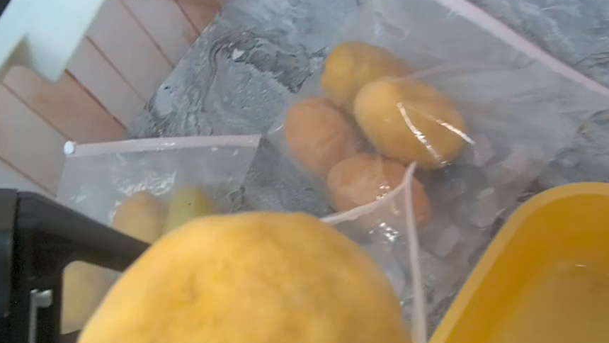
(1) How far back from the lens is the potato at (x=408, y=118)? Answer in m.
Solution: Around 0.376 m.
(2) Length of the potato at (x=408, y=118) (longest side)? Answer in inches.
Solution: I'd say 3.8 in.
